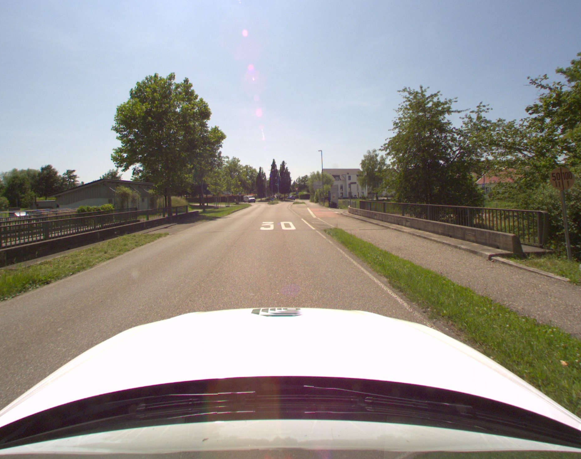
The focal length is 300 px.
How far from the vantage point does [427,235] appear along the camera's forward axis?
34.4 feet

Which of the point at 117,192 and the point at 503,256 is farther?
the point at 117,192

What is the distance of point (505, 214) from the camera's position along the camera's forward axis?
29.0 ft

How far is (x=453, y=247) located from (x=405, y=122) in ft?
46.3

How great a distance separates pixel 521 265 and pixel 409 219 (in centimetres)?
614

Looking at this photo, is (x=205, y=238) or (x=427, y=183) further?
(x=427, y=183)

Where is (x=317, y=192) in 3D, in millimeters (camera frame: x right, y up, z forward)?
(4993, 7197, 58227)

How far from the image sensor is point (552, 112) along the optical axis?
8.78 m

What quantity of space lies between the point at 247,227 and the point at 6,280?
9523 millimetres

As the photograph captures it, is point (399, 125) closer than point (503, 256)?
No

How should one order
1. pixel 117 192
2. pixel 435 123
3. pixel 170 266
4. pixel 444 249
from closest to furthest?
pixel 170 266 < pixel 444 249 < pixel 435 123 < pixel 117 192

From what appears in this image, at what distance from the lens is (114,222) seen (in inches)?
543

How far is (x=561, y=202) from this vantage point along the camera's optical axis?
25.7ft

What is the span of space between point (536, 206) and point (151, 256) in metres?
10.7

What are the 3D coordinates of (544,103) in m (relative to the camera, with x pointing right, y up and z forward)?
(7.28, 3.58, 8.77)

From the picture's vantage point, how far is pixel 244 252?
8015 millimetres

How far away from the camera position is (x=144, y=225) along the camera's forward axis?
1491 cm

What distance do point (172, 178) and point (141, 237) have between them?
60.4 ft

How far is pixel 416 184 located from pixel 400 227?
345 inches

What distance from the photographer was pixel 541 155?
1069 cm

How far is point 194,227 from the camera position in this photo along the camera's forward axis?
15323mm

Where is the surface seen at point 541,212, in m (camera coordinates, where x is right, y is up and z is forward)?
(7.10, 0.53, 9.03)

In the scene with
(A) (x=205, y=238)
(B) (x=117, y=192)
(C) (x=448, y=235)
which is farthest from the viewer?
(B) (x=117, y=192)
